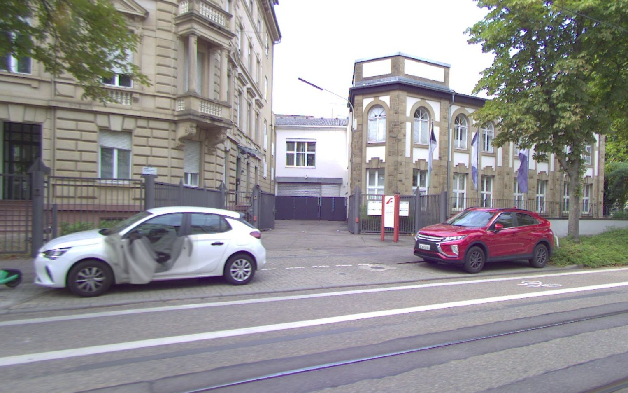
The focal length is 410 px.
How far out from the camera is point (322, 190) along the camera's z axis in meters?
39.9

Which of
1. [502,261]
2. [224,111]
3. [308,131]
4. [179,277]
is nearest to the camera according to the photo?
[179,277]

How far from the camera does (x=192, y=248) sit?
7601 millimetres

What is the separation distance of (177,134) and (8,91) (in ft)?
18.6

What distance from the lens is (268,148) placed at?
37.4 metres

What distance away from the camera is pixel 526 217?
1144 cm

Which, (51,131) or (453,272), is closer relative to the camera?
(453,272)

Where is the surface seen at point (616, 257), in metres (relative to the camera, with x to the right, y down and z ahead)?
(9.85, 1.91, 12.67)

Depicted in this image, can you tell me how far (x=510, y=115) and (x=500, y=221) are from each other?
3.73m

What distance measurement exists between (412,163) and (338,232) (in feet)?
25.6

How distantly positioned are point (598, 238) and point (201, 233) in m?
13.4

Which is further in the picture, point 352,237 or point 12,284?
point 352,237

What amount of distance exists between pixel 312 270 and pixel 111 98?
18.2 ft

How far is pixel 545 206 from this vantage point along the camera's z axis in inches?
1116

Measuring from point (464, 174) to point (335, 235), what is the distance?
12704 millimetres

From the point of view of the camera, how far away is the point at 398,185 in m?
22.4

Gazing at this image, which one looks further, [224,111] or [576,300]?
[224,111]

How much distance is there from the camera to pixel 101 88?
28.6 feet

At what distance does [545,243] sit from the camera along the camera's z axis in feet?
38.1

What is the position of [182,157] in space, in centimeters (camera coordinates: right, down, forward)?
(-572, -162, 1814)

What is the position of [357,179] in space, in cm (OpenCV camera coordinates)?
(257, -95, 2355)

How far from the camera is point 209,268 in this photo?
776 cm

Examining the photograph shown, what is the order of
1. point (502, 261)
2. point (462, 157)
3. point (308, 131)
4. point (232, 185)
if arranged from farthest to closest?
point (308, 131) > point (462, 157) > point (232, 185) > point (502, 261)
